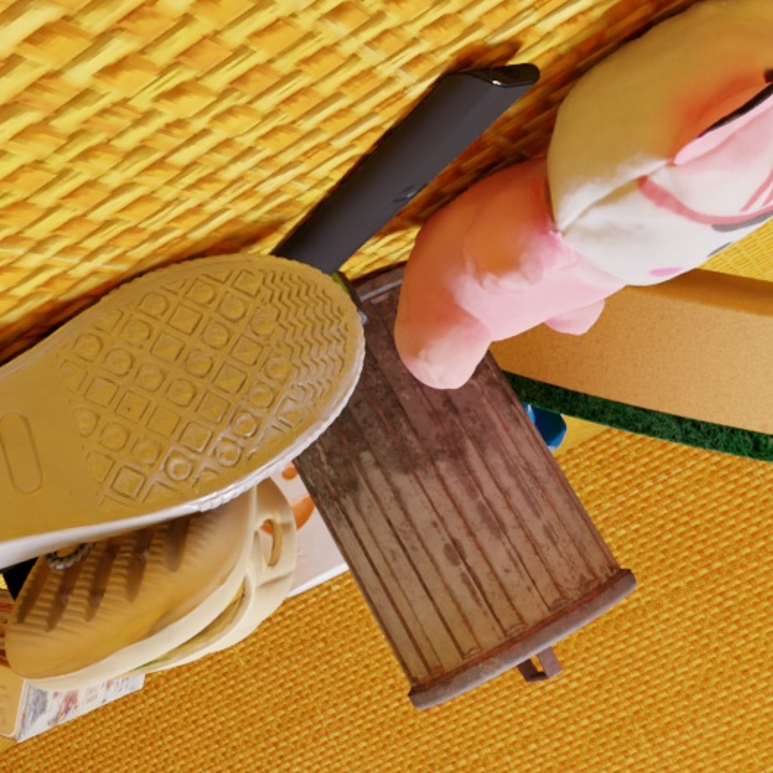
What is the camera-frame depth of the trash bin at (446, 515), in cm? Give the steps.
Edge pixels: (354, 284), (579, 630)
True span parallel to the image plane ≈ 21.3 cm
Apparent span = √((579 - 354)² + (630 - 284)²) = 413 px
Focal length ≈ 1350 px
Distance = focal length · true span / apparent span = 1350 · 21.3 / 413 = 69.6 cm
